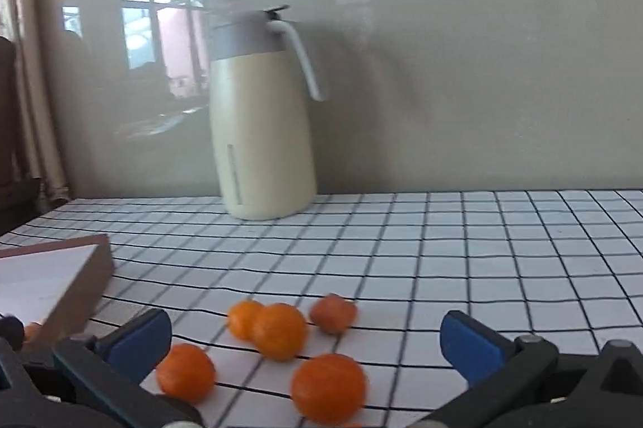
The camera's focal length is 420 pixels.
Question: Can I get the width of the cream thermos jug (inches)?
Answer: 4.9

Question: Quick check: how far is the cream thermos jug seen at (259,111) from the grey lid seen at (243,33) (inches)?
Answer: 4.0

